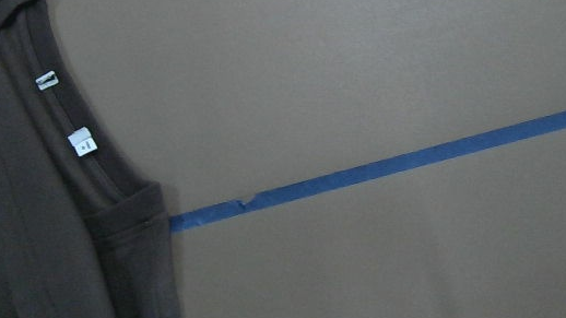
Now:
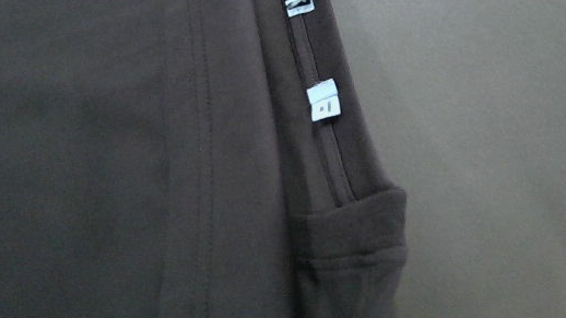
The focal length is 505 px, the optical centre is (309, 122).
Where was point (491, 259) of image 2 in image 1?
out of view
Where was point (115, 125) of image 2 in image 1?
out of view
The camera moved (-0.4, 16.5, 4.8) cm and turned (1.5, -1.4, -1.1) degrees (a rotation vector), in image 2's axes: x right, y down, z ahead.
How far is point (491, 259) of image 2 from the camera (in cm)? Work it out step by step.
In image 1: out of view, so can't triangulate
Estimated depth ~ 19.9 cm
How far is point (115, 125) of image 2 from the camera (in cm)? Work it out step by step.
In image 1: out of view, so can't triangulate
Estimated depth ~ 23.3 cm
